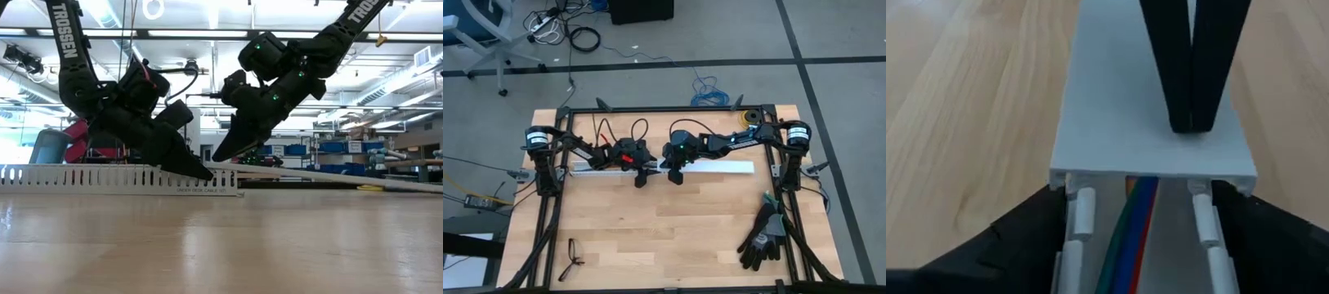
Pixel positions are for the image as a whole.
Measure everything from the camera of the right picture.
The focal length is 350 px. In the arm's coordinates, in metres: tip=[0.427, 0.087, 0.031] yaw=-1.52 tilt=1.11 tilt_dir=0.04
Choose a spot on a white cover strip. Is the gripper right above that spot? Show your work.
White cover strip: at (1141, 99)
Where the gripper would land: (1142, 196)
Offset right in the picture ≈ -0.001 m
Offset up in the picture ≈ 0.021 m
Picture right, in the arm's axes = (cos(yaw), sin(yaw)) = (cos(-1.52), sin(-1.52)) = (0.051, -0.999)
Picture up, in the arm's axes = (-sin(yaw), cos(yaw)) = (0.999, 0.051)
Move = offset right × picture right + offset up × picture up = -0.001 × (0.051, -0.999) + 0.021 × (0.999, 0.051) = (0.021, 0.002) m
Target = tip + move = (0.427, 0.087) + (0.021, 0.002) = (0.448, 0.089) m
Distance to move = √(0.021² + 0.002²) = 0.021 m
Lined up (within 0.02 m)? 0.021 ≥ 0.02, so no
